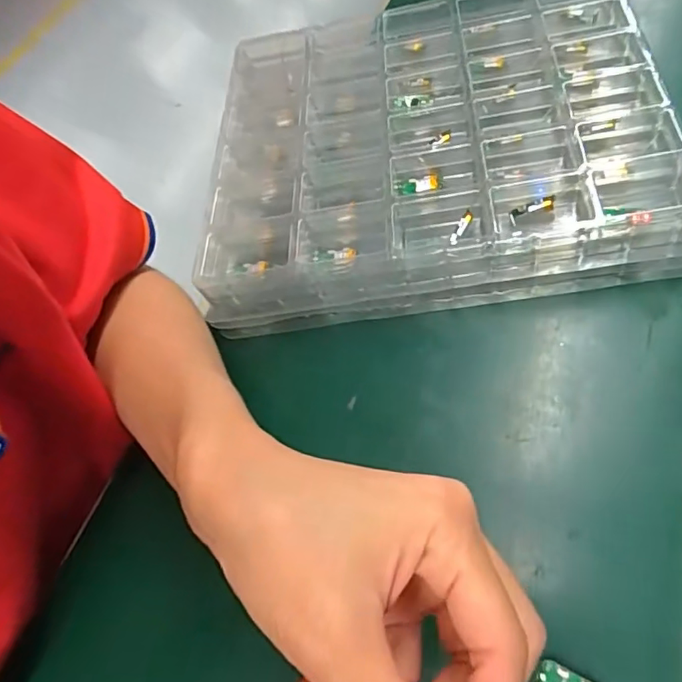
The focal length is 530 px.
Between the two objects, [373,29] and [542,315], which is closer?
[542,315]

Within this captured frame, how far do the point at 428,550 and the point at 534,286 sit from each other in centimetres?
19.0

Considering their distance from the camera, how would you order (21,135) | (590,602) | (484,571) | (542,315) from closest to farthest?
(484,571)
(590,602)
(21,135)
(542,315)

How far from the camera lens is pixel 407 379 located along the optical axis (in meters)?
0.309

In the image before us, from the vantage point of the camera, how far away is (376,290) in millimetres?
311

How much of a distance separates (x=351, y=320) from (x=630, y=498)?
0.592 ft

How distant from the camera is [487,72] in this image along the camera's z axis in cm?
34.9

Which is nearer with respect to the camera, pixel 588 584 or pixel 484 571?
pixel 484 571

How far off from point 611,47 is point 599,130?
0.077 m

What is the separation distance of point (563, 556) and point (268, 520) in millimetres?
160

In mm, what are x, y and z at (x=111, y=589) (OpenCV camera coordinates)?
(-115, 126, 312)

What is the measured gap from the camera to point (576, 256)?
279mm

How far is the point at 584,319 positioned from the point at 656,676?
167 millimetres

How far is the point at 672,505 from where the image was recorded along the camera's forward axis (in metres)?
0.241

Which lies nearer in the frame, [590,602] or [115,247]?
[590,602]

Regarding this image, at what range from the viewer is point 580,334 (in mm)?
285

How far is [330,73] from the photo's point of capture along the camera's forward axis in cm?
40.3

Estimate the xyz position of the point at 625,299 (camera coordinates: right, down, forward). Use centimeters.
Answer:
(16.6, -2.4, 28.6)

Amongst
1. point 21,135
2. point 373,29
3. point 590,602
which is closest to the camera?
point 590,602

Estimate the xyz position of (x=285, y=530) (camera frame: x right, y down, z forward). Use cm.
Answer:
(-1.5, 5.4, 16.5)

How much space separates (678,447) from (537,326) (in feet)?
0.310

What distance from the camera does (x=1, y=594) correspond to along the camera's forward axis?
0.901ft

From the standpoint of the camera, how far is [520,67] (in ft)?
1.107
